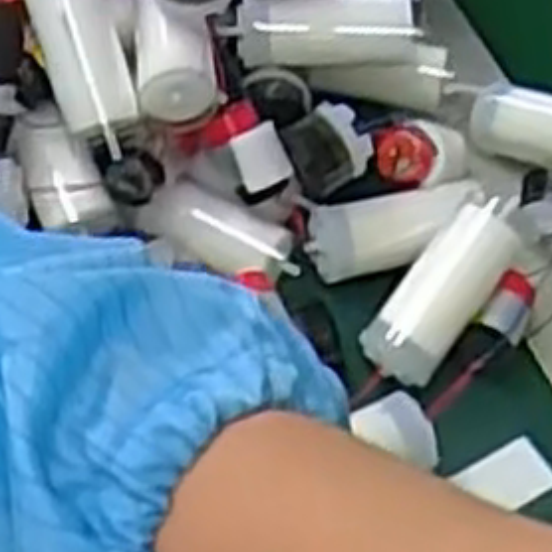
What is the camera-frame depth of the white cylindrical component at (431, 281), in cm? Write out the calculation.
Edge pixels: (506, 202), (379, 376)
Real size across the view ≈ 5.6 cm
Size in the image = √((506 − 379)² + (376 − 202)²) = 215 px
Focal length ≈ 1490 px
Distance from the camera = focal length × real size ÷ size in the image = 1490 × 5.6 ÷ 215 = 38.8 cm
